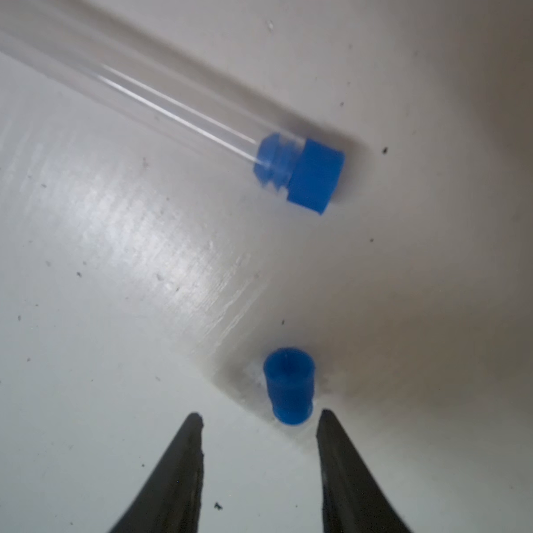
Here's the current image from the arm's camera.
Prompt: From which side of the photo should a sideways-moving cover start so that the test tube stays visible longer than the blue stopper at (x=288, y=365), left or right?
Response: Right.

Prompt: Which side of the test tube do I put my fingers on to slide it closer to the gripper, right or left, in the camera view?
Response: Left.

